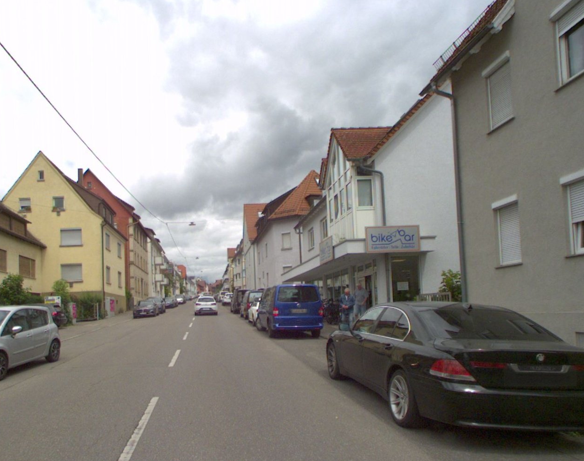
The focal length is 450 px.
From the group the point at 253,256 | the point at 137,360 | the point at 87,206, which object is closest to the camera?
the point at 137,360

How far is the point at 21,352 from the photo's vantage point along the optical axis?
29.6 ft

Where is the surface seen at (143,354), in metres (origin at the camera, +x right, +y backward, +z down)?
(-3.99, -11.18, 3.23)

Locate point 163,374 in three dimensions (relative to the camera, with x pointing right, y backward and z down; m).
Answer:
(-2.50, -8.17, 2.75)

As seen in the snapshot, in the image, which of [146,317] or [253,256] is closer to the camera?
[146,317]

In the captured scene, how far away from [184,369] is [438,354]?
17.8 ft

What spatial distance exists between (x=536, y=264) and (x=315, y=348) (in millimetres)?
5695

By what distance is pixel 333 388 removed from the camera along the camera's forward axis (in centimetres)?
718

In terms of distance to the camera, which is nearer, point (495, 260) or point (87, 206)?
point (495, 260)

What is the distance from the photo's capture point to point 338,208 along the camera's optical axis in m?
20.3

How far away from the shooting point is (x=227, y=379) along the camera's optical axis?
7578mm

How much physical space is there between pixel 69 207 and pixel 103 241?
387 cm

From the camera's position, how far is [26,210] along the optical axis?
112ft

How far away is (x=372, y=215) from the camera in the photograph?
18.6 m

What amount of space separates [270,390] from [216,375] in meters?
1.46

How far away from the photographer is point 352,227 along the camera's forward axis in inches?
733

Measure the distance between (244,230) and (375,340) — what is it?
62.3m

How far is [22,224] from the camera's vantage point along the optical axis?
30243mm

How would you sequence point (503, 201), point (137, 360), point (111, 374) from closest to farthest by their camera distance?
point (111, 374), point (137, 360), point (503, 201)

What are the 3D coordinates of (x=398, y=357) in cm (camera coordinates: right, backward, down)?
(124, -571, 155)

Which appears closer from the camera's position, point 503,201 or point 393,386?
point 393,386

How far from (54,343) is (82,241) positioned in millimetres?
26152

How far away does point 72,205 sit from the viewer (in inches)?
1361
